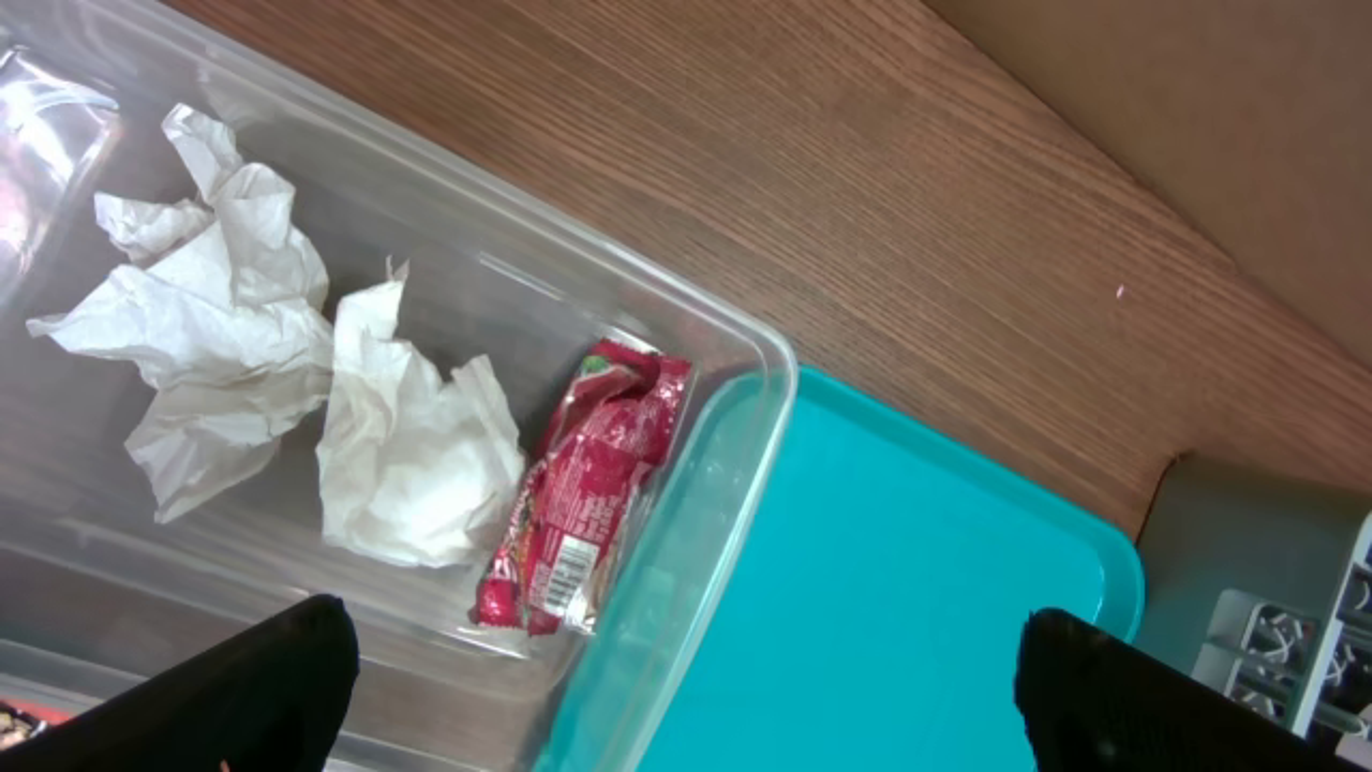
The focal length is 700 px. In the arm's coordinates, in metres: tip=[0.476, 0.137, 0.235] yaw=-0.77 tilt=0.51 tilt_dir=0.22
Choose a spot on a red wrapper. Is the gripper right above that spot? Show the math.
Red wrapper: pixel (584, 492)
Going straight down, the gripper lands at: (540, 450)
Gap right in the image ≈ 0.018 m
Gap up in the image ≈ -0.019 m
Image right, in the arm's axes = (cos(yaw), sin(yaw)) = (cos(-0.77), sin(-0.77)) = (0.718, -0.696)
Image up, in the arm's axes = (-sin(yaw), cos(yaw)) = (0.696, 0.718)
Move = gap right × image right + gap up × image up = 0.018 × (0.718, -0.696) + (-0.019) × (0.696, 0.718) = (0.000, -0.026) m
New position = tip + move = (0.476, 0.137) + (0.000, -0.026) = (0.476, 0.111) m
Distance to move = √(0.000² + (-0.026)²) = 0.026 m
Lined up (within 0.02 m)? 0.026 ≥ 0.02, so no
